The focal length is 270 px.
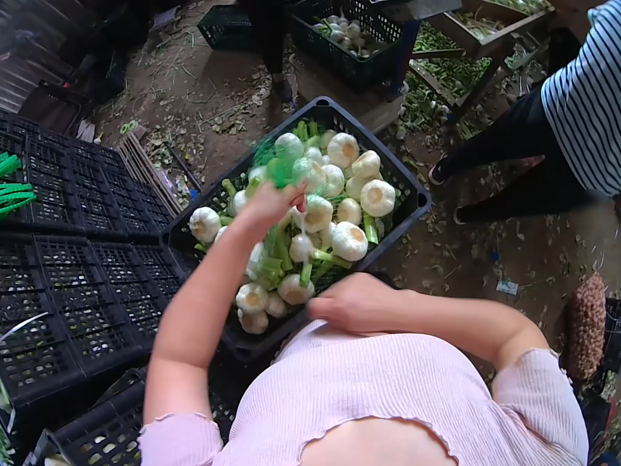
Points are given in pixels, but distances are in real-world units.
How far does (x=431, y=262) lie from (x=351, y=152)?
1077 millimetres

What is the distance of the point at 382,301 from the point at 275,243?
0.205 m

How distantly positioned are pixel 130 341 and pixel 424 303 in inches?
28.69

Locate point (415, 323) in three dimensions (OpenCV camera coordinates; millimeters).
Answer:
(122, 102, 282)

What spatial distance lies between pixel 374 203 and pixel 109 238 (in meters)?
0.925

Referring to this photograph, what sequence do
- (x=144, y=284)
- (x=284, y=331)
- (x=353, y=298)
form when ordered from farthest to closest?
(x=144, y=284) → (x=284, y=331) → (x=353, y=298)

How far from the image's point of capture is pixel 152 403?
20.8 centimetres

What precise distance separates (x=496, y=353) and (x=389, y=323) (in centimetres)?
15.4

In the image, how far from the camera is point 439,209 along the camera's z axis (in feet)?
4.463

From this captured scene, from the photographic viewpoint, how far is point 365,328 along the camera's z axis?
29.7cm

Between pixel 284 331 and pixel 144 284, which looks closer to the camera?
pixel 284 331

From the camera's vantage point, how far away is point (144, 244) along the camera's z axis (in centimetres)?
101.4

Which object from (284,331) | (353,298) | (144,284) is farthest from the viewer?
(144,284)

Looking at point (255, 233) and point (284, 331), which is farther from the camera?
point (284, 331)

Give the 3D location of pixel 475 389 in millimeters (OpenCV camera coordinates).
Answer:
(157, 141, 184)

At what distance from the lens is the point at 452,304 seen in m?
0.282

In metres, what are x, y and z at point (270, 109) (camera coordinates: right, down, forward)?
(-0.238, -0.774, 1.546)

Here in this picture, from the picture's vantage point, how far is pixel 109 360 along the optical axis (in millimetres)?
469

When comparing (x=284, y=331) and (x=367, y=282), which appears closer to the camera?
(x=367, y=282)

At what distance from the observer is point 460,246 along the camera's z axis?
52.00 inches

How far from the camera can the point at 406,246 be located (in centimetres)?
136.0

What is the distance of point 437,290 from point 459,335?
1201 mm

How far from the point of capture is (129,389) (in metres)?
0.306
